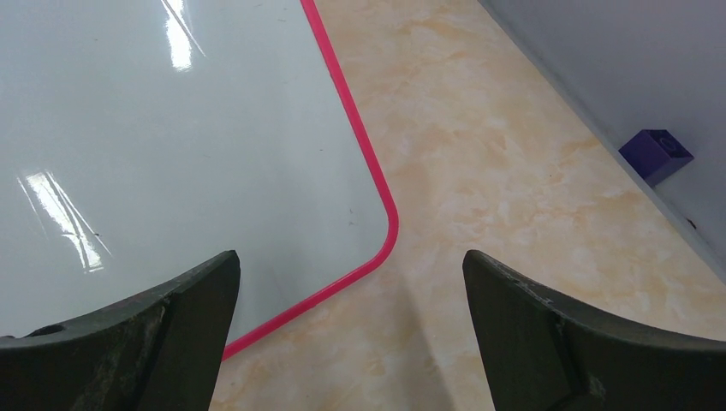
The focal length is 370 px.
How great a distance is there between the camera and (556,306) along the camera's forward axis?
88mm

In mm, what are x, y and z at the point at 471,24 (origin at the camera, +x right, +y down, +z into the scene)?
(106, -180, 360)

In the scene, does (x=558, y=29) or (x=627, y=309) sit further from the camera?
(x=558, y=29)

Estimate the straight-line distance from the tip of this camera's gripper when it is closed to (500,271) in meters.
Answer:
0.058

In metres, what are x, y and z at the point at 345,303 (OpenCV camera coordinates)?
(-0.010, 0.054, 0.210)

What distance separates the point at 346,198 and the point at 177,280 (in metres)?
0.100

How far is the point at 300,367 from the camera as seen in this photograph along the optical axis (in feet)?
0.628

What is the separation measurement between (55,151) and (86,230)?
0.032 m

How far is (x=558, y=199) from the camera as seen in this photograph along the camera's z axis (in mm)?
250

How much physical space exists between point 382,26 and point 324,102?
22.2 cm

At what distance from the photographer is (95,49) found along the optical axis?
13.6 centimetres

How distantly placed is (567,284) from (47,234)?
256 mm

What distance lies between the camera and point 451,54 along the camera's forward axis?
0.334m

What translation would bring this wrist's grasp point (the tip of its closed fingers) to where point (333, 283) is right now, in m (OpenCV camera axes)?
(-0.011, 0.018, 0.041)

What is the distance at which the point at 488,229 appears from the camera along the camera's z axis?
0.237 m

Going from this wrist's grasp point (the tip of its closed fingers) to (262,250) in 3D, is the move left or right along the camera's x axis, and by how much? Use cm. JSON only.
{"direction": "left", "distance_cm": 4.4}

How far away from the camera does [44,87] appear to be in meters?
0.132

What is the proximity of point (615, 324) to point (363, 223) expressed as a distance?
12.7 centimetres

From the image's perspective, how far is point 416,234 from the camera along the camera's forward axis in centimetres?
23.5

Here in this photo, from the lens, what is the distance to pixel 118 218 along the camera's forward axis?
0.490 feet

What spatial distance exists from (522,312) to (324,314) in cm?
13.1

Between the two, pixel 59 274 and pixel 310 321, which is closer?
pixel 59 274

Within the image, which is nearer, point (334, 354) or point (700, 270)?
point (334, 354)

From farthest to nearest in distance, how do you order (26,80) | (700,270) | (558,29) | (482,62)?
(558,29)
(482,62)
(700,270)
(26,80)

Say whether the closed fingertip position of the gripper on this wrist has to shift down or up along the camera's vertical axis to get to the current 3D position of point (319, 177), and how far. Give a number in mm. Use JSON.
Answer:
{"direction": "up", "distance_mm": 35}

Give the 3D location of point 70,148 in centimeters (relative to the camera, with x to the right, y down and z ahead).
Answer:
(-11.1, -2.3, 13.9)

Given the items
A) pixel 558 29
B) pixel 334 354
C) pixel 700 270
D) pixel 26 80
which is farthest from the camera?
pixel 558 29
